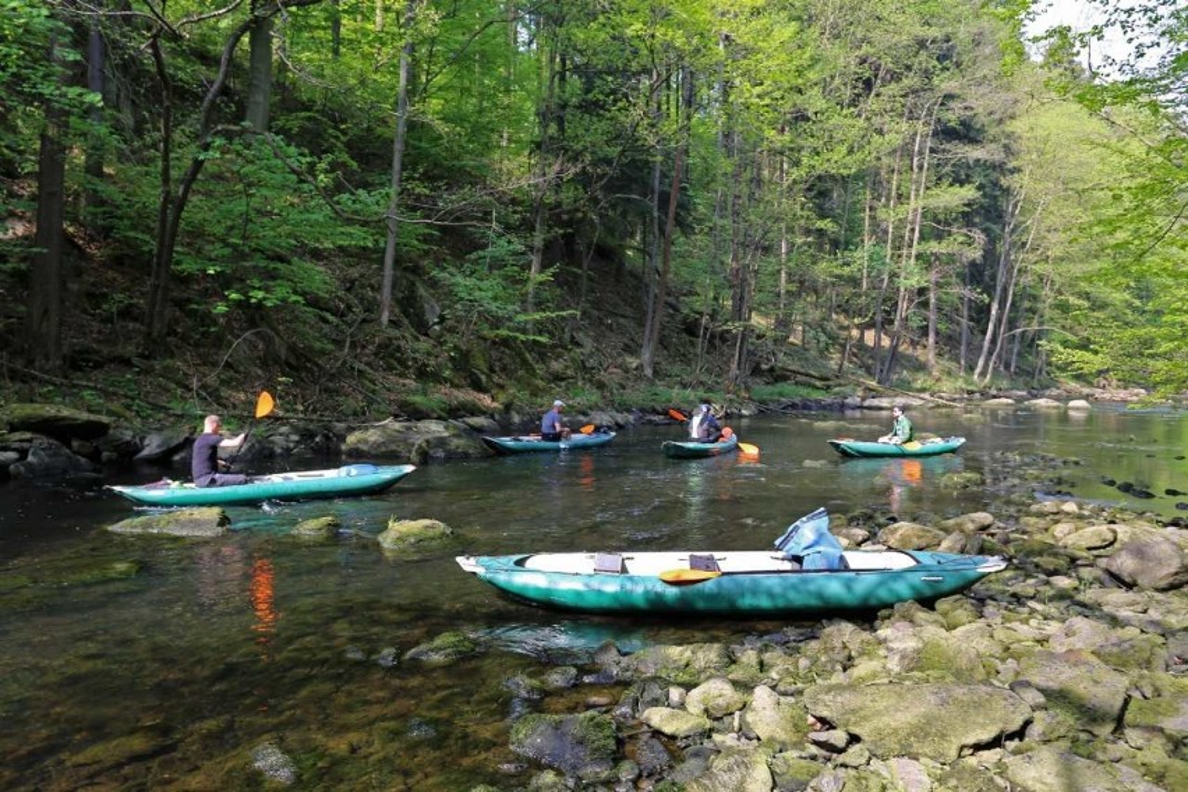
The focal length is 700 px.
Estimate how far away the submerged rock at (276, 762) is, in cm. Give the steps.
Edges: (255, 747), (292, 783)
Real span ≈ 29.1 cm
Span in pixels = √((292 - 255)² + (783 - 747)²) = 52 px
Depth = focal length · real span / span in pixels = 700 · 29.1 / 52 = 391.7 cm
